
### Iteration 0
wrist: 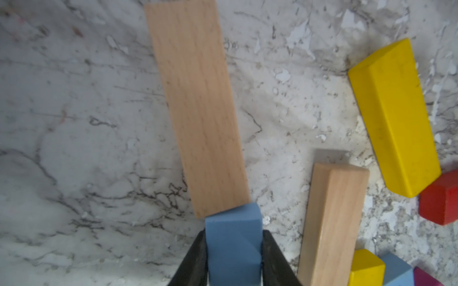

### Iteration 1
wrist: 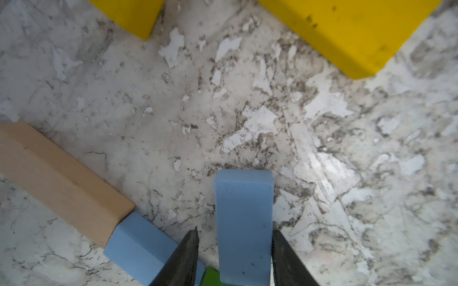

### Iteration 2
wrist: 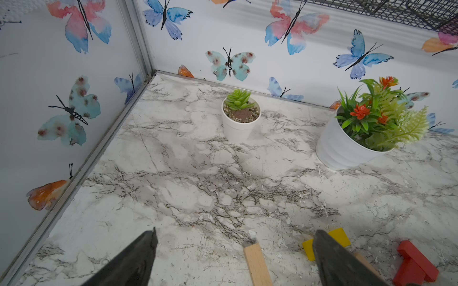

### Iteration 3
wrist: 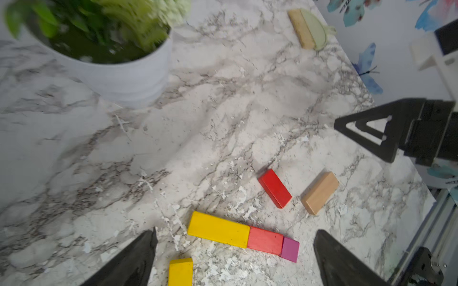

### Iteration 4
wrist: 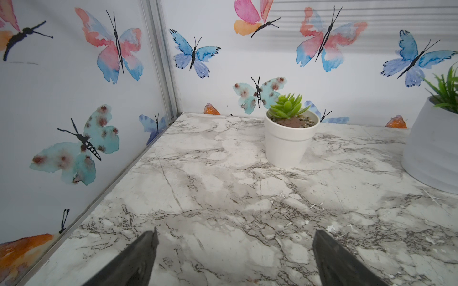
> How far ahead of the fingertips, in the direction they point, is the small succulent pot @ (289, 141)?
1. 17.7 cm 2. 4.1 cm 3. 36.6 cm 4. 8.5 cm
1.
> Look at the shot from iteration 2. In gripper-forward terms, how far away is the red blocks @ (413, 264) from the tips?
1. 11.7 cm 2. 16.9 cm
1.
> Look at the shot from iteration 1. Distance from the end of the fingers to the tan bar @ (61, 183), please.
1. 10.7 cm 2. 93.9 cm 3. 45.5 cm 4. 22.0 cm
1.
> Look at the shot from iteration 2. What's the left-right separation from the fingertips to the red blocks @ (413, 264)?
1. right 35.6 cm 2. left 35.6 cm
1.
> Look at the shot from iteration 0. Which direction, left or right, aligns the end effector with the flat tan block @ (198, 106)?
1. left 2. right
1.
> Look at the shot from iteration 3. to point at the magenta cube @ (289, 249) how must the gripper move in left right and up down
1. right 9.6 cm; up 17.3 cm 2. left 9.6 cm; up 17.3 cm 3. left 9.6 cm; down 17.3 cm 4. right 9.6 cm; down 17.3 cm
4.
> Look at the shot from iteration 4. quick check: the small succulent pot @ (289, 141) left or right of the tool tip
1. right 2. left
1.
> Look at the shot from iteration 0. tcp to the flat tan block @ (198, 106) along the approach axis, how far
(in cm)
1.0 cm.
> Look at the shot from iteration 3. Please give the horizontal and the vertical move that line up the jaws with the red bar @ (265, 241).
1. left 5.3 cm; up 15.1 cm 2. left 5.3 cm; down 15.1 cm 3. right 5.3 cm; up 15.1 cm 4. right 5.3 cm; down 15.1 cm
4.
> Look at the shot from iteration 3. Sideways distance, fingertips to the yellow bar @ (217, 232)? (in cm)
Left 1.9 cm.
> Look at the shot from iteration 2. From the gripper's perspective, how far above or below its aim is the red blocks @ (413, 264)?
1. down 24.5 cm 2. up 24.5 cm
1.
